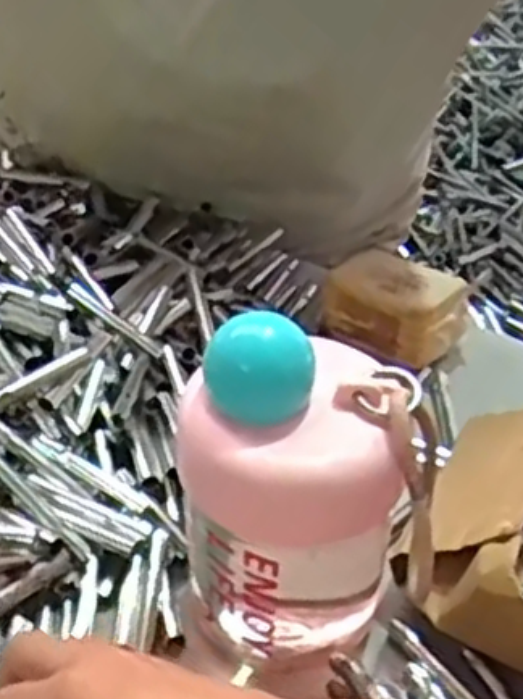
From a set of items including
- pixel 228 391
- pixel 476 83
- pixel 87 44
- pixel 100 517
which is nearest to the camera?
pixel 228 391

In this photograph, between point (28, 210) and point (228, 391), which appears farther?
point (28, 210)

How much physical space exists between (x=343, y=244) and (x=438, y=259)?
0.165m

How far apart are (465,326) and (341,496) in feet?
0.911

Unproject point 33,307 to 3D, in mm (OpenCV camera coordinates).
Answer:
(-127, -23, 551)

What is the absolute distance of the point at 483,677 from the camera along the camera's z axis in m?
0.431

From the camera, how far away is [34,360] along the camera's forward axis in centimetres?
53.4

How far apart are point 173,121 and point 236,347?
0.934 feet

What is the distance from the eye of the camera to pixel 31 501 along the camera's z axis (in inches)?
18.44

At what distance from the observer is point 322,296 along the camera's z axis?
2.097 ft

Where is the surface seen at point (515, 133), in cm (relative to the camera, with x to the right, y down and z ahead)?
(27.6, -23.5, 107.5)

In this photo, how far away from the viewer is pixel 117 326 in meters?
0.566

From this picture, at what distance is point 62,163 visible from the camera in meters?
0.732

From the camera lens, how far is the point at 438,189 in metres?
1.001

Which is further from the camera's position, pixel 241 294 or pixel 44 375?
pixel 241 294

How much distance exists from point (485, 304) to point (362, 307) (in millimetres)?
370

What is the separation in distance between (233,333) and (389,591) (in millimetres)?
161

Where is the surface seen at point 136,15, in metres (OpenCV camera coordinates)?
(-0.072, -0.193, 0.570)

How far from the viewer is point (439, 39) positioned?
0.539 meters

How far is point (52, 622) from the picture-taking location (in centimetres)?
45.1

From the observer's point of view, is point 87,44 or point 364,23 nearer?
point 364,23

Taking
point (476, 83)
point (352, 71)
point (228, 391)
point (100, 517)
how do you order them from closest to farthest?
point (228, 391), point (100, 517), point (352, 71), point (476, 83)

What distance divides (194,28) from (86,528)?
28.6 cm
